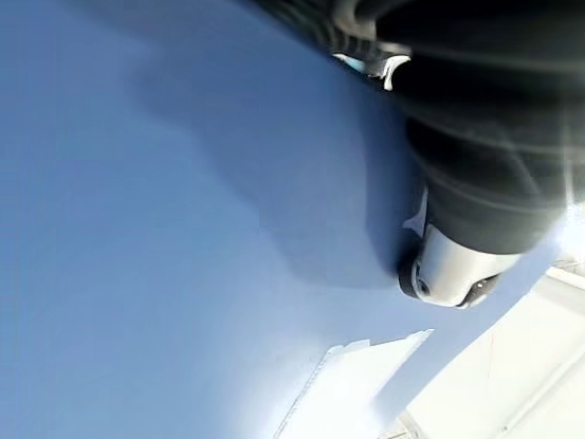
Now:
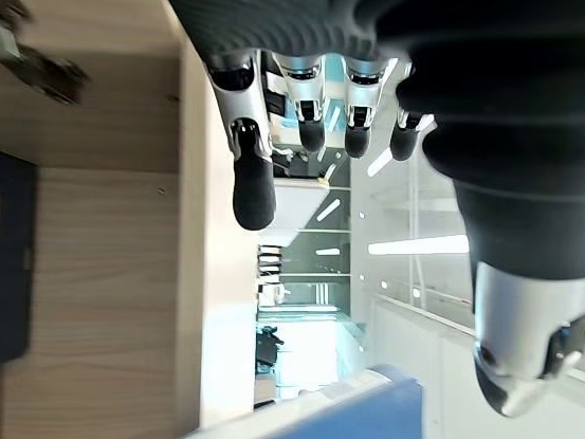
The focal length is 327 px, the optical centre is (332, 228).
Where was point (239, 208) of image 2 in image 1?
moved
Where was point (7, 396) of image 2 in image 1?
out of view
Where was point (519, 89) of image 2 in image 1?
on the gripper
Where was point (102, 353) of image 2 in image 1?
out of view
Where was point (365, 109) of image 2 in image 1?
moved
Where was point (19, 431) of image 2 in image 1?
out of view
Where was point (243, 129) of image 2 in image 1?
moved
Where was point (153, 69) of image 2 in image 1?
out of view
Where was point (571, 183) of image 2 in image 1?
on the gripper
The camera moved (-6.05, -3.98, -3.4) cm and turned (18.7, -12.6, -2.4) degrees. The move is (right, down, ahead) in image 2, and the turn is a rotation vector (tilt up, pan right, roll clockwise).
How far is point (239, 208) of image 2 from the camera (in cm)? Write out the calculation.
In image 1: it moved, so can't triangulate
Depth ≈ 13.0 cm
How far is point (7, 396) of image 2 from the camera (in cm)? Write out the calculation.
In image 1: out of view, so can't triangulate
Depth ≈ 46.8 cm
